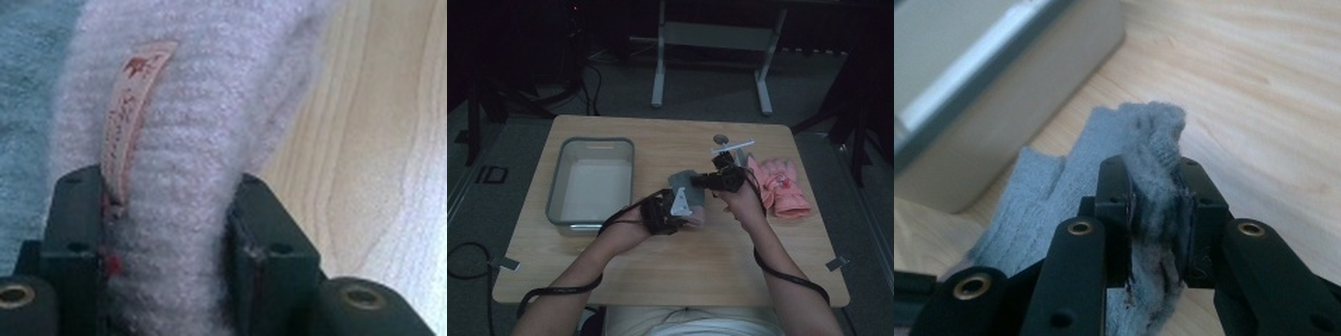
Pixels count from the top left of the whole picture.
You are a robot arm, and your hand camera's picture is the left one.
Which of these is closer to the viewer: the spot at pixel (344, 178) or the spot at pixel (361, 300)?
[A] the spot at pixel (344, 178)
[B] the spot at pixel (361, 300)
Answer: [B] the spot at pixel (361, 300)
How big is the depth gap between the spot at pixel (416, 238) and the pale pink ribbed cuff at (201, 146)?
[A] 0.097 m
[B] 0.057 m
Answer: [A] 0.097 m
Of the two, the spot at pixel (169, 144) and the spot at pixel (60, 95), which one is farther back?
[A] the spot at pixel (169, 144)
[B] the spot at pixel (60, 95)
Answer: [B] the spot at pixel (60, 95)
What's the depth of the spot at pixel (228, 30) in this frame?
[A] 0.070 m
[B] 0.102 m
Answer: [B] 0.102 m
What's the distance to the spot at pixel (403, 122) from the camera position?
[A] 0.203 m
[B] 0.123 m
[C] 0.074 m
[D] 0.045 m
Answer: [A] 0.203 m
